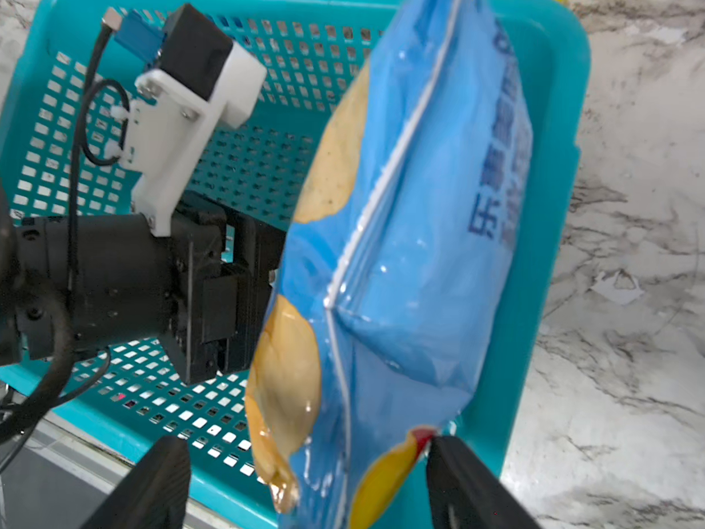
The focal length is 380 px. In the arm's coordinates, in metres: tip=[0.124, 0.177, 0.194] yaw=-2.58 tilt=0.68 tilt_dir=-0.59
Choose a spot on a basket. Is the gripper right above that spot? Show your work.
Basket: at (312, 27)
Where the gripper would land: (299, 462)
Error right in the image ≈ -0.026 m, ignoring height (the point only appears right of the landing spot because of the viewpoint)
Error up in the image ≈ 0.185 m
Image right, in the arm's axes = (cos(yaw), sin(yaw)) = (cos(-2.58), sin(-2.58)) = (-0.846, -0.533)
Image up, in the arm's axes = (-sin(yaw), cos(yaw)) = (0.533, -0.846)
Move = error right · image right + error up · image up = -0.026 · (-0.846, -0.533) + 0.185 · (0.533, -0.846) = (0.121, -0.143) m
New position = tip + move = (0.124, 0.177) + (0.121, -0.143) = (0.245, 0.034) m
Distance to move = √(0.121² + (-0.143)²) = 0.187 m
Lined up (within 0.02 m)? 0.187 ≥ 0.02, so no
